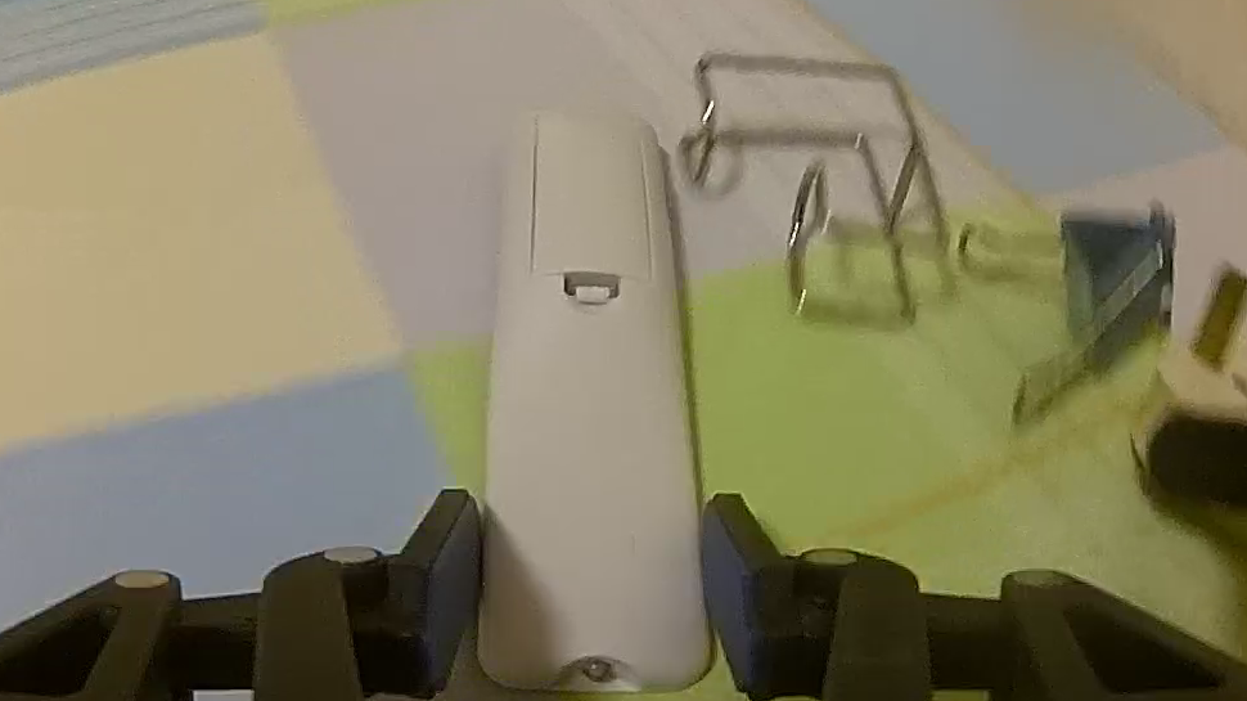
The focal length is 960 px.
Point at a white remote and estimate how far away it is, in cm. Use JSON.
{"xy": [589, 601], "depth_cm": 14.3}
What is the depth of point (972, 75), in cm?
29.4
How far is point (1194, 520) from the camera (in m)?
0.179
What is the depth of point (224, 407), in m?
0.187
